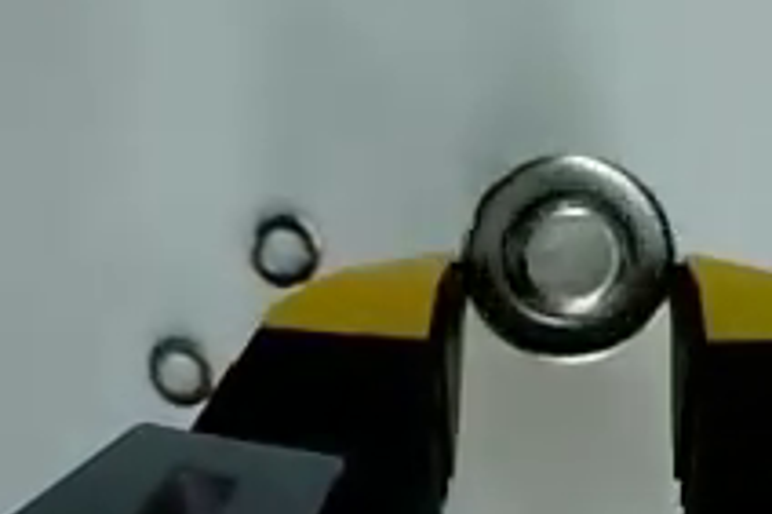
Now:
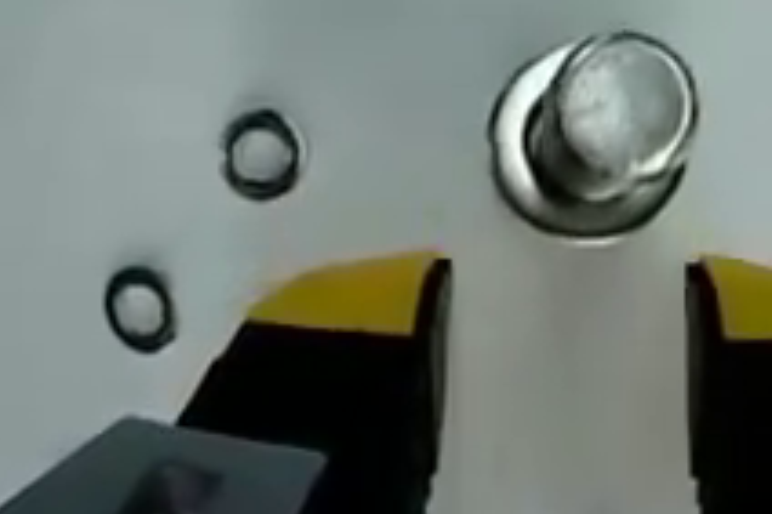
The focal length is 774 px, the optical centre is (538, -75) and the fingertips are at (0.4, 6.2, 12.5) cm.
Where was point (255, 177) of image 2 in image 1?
[280, 271]
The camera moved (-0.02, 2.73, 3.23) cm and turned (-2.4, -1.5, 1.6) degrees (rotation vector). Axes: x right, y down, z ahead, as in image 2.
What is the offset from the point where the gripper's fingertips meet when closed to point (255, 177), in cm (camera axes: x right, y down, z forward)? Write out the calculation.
In image 1: (280, 271)
Lens distortion: too large to triangulate
Depth by eye ≈ 14.5 cm
Right of the camera ≈ -5.8 cm
Down from the camera ≈ 5.2 cm
Offset = (right, down, depth) − fingertips = (-5.8, 5.2, 14.5) − (0.4, 6.2, 12.5) = (-6.2, -1.0, 2.0) cm
Between the fingers? no
